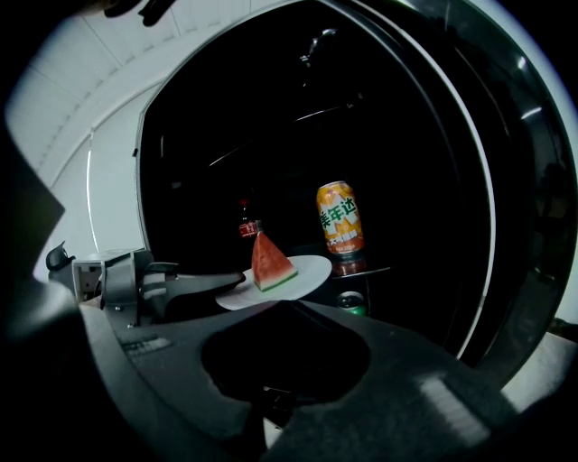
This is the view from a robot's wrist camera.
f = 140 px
(1) what is distance of the green can near (x=352, y=302) to the camera
(in cm)
Solution: 22.0
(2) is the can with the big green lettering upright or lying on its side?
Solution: upright
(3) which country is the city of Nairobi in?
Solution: Nairobi is in Kenya.
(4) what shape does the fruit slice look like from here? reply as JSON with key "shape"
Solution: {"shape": "triangular"}
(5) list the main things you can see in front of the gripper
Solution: A watermelon slice on a white plate, an orange can, a dark bottle with a red label, and part of a green can.
